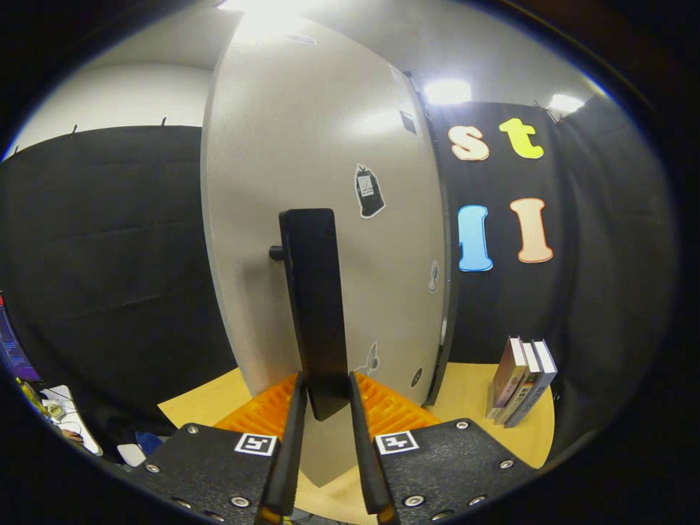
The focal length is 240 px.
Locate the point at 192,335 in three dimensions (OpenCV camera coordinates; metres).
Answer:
(-0.790, 0.420, 0.961)

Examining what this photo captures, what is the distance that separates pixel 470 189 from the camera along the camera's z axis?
86.6cm

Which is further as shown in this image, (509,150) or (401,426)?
(509,150)

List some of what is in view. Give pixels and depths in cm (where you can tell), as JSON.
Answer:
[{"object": "lit screen", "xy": [6, 340]}, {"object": "door handle", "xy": [316, 305]}, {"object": "tabletop", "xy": [469, 394], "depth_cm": 55.5}]

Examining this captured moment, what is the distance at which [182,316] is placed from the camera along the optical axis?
93.6 cm

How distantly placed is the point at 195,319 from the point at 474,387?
4.089 feet

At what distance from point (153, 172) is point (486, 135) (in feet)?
5.128

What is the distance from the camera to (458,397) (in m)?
0.553

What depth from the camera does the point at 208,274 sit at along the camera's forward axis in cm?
105.9

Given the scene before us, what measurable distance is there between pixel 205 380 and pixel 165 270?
2.342 ft

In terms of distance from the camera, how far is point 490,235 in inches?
33.60

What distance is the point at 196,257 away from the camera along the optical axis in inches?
39.95

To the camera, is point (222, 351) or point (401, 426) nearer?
point (401, 426)

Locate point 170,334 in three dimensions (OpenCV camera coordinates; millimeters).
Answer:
(-866, 396, 875)

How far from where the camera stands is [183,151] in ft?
3.026

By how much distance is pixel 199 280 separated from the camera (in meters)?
1.021

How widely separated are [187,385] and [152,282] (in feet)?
2.155

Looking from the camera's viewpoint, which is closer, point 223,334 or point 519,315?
point 519,315
